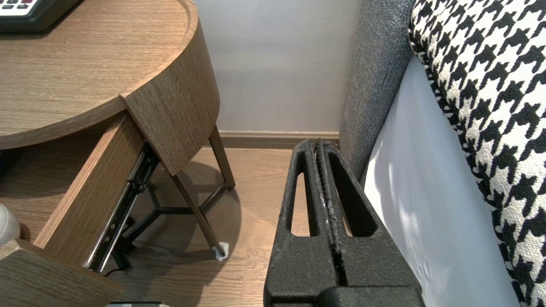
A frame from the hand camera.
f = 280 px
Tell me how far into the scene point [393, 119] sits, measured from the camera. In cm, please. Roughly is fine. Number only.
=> 38
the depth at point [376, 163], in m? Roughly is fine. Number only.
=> 0.43
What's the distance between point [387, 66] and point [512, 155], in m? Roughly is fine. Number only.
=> 0.24
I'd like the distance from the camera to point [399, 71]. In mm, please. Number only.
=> 347
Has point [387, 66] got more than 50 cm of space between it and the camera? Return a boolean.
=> false
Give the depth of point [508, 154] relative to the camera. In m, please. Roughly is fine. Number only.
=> 0.15
